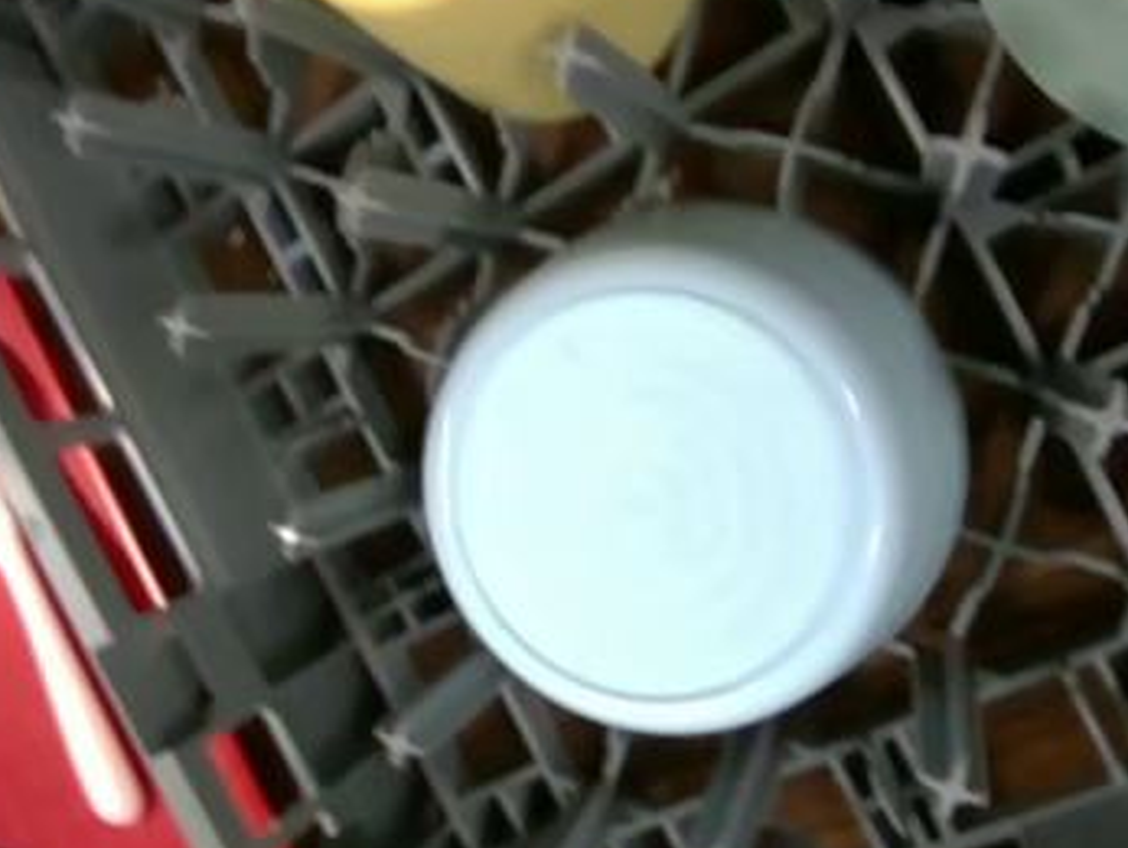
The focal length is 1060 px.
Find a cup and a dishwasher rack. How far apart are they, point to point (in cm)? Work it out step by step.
Cup: pixel (692, 471), depth ≈ 20.1 cm
Dishwasher rack: pixel (272, 210), depth ≈ 31.1 cm
Offset across the image ≈ 13.6 cm
Depth offset = 31.1 - 20.1 = 11.0 cm
Straight-line distance = √(offset across the image² + depth offset²) = √(13.6² + 11.0²) = 17.5 cm
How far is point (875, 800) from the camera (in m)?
0.287
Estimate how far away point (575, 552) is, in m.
0.211
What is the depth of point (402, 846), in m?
0.301
